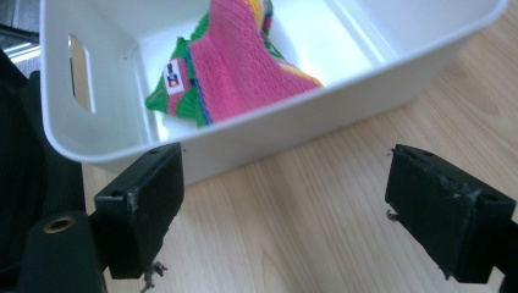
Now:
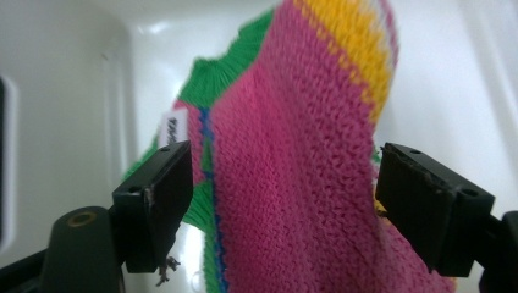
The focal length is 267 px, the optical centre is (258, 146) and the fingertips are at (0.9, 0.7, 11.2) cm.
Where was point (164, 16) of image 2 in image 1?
[158, 31]
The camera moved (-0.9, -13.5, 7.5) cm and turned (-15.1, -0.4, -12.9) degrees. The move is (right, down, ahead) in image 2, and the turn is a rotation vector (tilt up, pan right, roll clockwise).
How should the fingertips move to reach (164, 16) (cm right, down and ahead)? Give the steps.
Match in image 1: (158, 31)
Lens distortion: small
Corrected for the turn = (158, 31) rotated by (15.1, 0.4, 12.9) degrees = (184, -89)
Disparity in y = -89 - 16 = -105 px
Pixels from centre = -89 - 146 = -235 px
Depth = (focal length * move down - pixels from centre * move ahead) / disparity = (267 * (-13.5) - (-235) * 7.5) / (-105) = (-3604.5 - (-1762.5)) / (-105) = -1842 / (-105) = 17.5 cm
Right of the camera = (x - centre x) * depth / focal length = (164 - 258) * 17.5 / 267 = -6.2 cm
Down from the camera = (y - centre y) * depth / focal length = (16 - 146) * 17.5 / 267 = -8.5 cm
From the fingertips = (right, down, depth) - fingertips = (-6.2, -8.5, 17.5) - (0.9, 0.7, 11.2) = (-7.1, -9.2, 6.3) cm
Is that point where the fingertips would close? no
